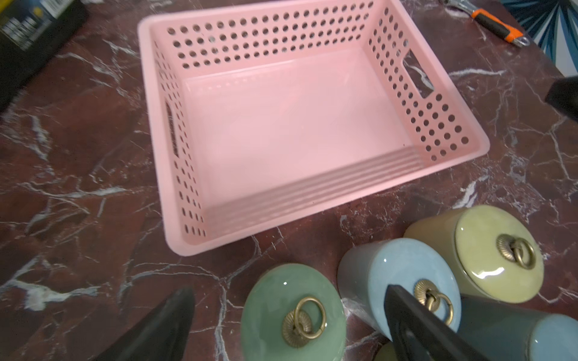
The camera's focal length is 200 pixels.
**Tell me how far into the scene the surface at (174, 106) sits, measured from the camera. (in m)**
0.241 m

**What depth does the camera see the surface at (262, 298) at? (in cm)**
14.9 cm

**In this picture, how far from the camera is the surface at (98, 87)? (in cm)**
29.0 cm

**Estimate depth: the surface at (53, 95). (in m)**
0.279 m

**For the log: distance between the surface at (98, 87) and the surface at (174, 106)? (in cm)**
15.1 cm

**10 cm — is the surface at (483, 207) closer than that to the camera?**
no

